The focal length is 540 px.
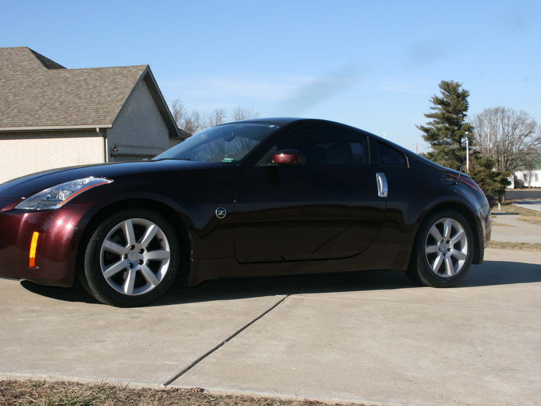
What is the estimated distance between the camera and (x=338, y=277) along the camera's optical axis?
5.68 m

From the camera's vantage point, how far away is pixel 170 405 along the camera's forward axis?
2.26 metres

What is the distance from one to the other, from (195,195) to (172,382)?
5.70 feet

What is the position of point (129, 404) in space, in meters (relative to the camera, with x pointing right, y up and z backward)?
(-0.59, -0.85, -2.27)

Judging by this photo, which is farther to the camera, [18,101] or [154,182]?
[18,101]

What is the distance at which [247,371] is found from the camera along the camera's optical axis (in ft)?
8.99

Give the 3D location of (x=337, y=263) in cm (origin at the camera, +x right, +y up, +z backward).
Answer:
(56, -50, -456)

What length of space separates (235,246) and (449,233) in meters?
2.23

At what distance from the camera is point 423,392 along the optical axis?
2.56 meters

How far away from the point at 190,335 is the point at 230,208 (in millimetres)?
1111

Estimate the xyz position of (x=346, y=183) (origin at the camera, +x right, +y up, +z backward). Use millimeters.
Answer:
(655, 166, -4651)

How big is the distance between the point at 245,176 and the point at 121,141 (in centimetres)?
1770

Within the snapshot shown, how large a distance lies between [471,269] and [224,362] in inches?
181

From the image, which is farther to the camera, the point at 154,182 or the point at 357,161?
the point at 357,161

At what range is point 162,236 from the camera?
3951 millimetres

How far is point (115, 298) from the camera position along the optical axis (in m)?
3.83

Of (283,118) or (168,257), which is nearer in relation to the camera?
(168,257)

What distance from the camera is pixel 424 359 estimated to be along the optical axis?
3041mm

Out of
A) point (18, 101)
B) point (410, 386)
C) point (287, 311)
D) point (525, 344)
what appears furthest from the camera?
point (18, 101)

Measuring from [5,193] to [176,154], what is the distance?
1.44 metres

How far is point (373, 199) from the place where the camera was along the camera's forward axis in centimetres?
471

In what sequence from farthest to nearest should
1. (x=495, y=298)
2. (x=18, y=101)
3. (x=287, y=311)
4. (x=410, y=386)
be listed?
(x=18, y=101) > (x=495, y=298) > (x=287, y=311) > (x=410, y=386)

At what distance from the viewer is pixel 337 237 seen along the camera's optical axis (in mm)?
4528
